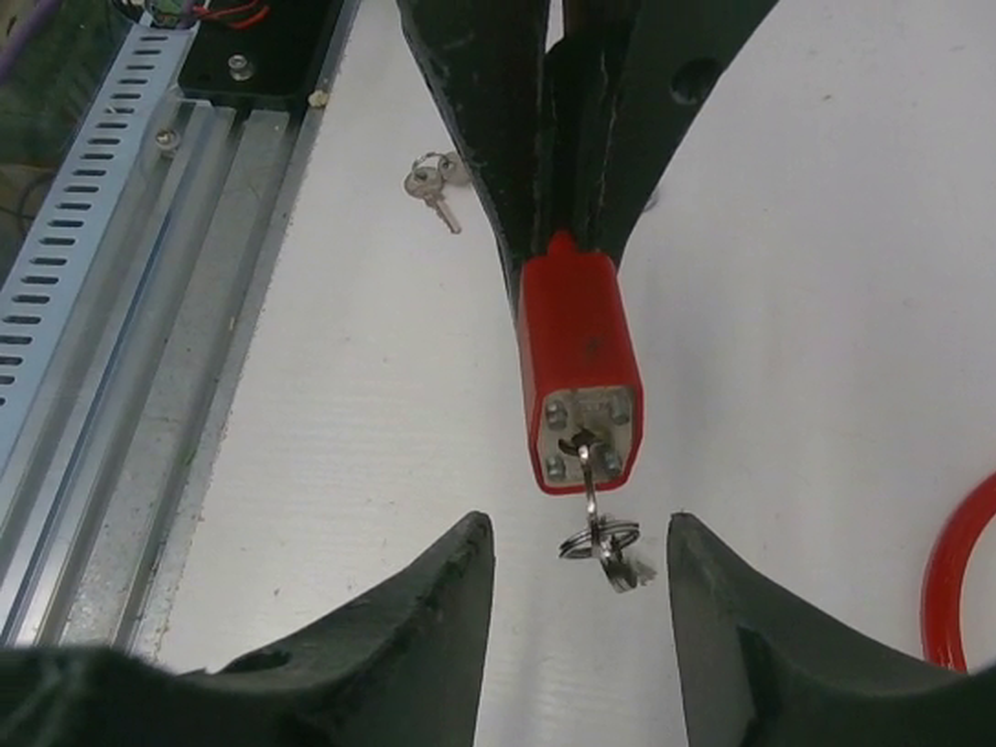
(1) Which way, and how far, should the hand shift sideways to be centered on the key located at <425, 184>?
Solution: left 3.2 inches
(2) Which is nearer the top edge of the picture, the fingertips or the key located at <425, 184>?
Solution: the key located at <425, 184>
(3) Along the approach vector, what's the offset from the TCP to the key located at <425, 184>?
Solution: ~9.8 inches
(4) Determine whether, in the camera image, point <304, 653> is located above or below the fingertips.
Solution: below
